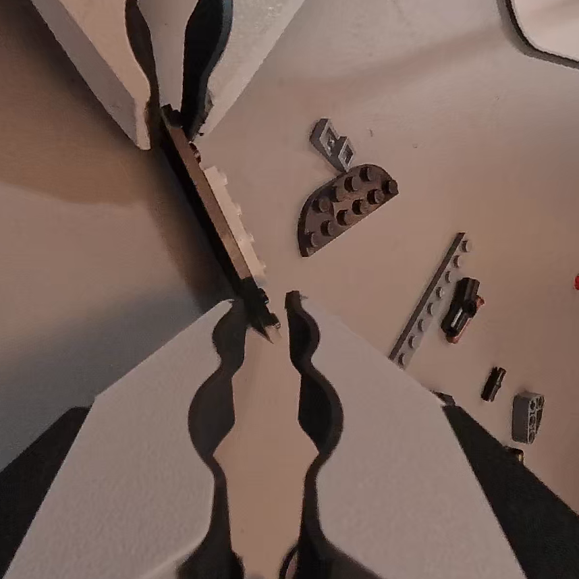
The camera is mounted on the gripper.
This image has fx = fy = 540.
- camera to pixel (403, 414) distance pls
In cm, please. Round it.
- approx. 9 centimeters
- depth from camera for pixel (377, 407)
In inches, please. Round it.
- approx. 4 inches
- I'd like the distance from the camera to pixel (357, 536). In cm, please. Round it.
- approx. 7 centimeters
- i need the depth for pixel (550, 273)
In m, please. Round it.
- approx. 0.28 meters
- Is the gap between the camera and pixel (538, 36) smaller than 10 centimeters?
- no
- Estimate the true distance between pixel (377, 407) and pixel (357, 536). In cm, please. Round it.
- approx. 3 centimeters
